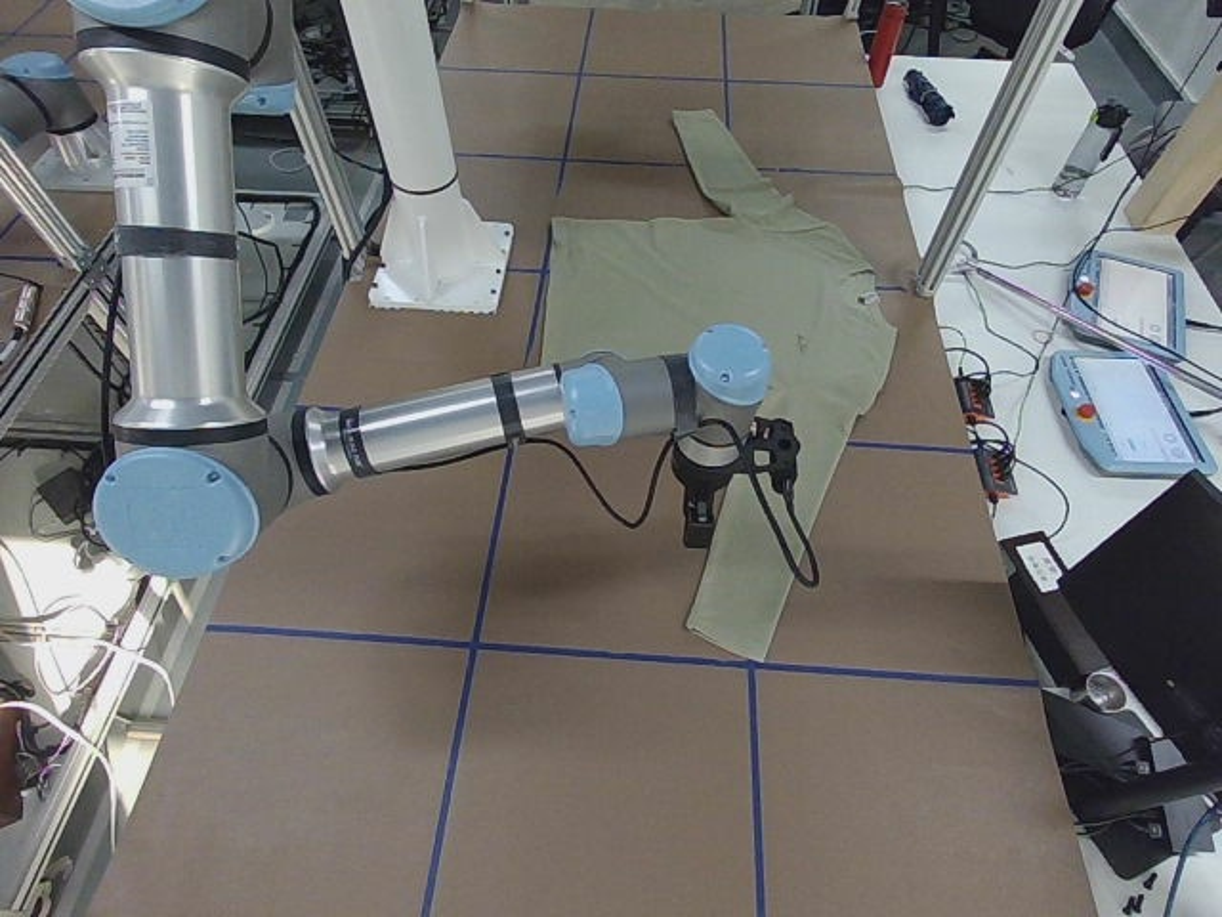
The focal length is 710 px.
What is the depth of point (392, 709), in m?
0.970
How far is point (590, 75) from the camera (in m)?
1.950
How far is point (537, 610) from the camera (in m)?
1.051
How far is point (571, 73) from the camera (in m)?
1.954
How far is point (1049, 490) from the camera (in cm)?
129.5
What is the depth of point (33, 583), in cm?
186.3
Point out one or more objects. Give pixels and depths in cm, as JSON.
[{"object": "aluminium frame post", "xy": [1022, 79], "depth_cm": 107.4}, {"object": "black monitor stand", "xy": [1119, 780], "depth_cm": 97.4}, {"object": "red cylinder tube", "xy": [886, 35], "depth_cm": 197.8}, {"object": "clear water bottle", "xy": [1089, 151], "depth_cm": 183.4}, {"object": "black laptop", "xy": [1137, 618], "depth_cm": 89.7}, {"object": "folded dark blue umbrella", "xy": [930, 100], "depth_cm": 199.4}]
